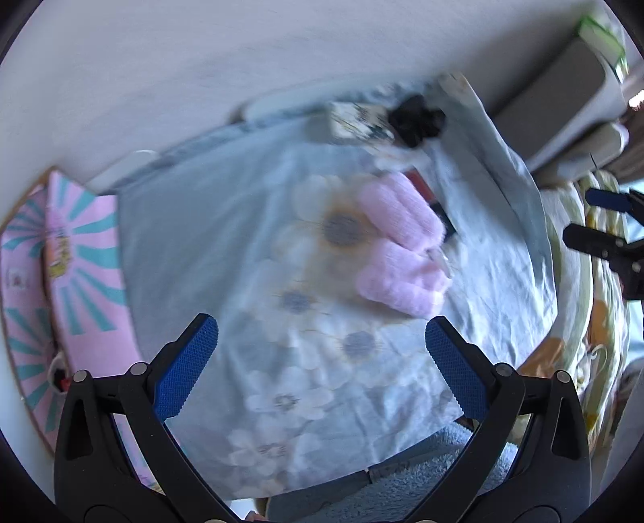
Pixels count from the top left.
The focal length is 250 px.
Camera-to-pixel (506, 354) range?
233mm
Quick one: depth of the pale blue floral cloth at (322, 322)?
227mm
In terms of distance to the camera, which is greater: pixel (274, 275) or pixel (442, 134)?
pixel (442, 134)
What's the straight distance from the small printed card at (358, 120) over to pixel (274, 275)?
189mm
